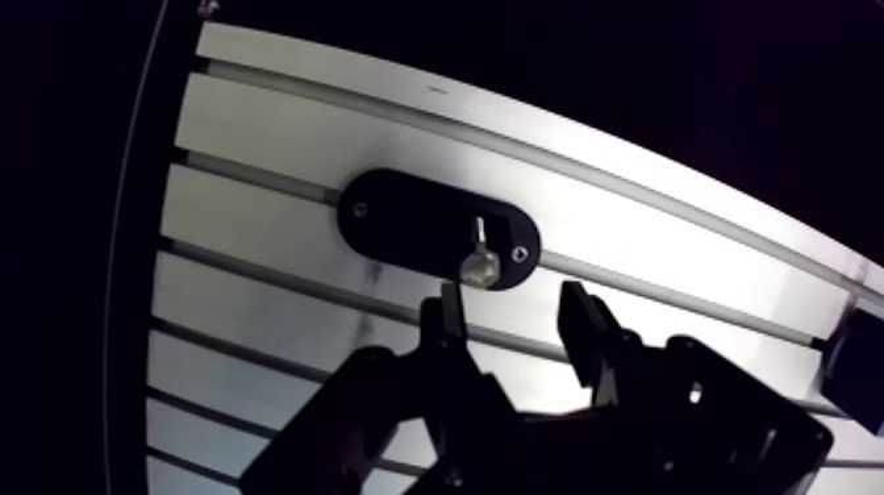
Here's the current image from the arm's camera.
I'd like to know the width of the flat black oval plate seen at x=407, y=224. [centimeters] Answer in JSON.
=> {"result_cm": 4.6}
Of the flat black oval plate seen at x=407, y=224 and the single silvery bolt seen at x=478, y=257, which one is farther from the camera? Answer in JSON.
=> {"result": "flat black oval plate"}
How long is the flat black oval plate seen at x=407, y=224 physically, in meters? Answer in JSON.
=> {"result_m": 0.105}
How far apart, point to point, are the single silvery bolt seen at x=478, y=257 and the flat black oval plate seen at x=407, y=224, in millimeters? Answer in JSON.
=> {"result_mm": 51}
